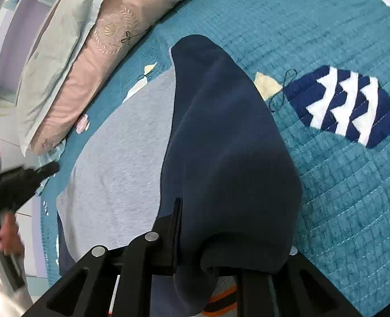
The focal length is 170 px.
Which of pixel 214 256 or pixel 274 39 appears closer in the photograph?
pixel 214 256

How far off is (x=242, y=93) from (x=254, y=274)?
111 millimetres

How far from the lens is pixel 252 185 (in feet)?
0.272

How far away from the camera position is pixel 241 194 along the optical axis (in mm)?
83

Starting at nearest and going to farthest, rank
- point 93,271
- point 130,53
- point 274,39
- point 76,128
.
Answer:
point 93,271 < point 274,39 < point 130,53 < point 76,128

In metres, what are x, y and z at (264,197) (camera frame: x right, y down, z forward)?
(0.034, 0.019, 0.079)

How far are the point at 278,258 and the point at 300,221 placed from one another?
50mm

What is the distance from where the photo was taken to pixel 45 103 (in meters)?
0.372

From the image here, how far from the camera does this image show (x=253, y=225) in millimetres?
74

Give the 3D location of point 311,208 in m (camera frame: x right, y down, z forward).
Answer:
(0.078, 0.033, 0.094)

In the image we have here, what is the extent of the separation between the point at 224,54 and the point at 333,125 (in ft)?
0.370

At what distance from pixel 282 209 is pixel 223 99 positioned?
0.277 feet

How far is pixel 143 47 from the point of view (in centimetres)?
31.3

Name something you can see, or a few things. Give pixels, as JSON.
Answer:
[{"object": "grey panel", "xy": [124, 169]}]

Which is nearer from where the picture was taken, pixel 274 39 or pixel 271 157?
pixel 271 157

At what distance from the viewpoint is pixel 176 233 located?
0.272ft

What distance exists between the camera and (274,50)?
5.29 inches

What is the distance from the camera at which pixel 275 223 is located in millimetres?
72
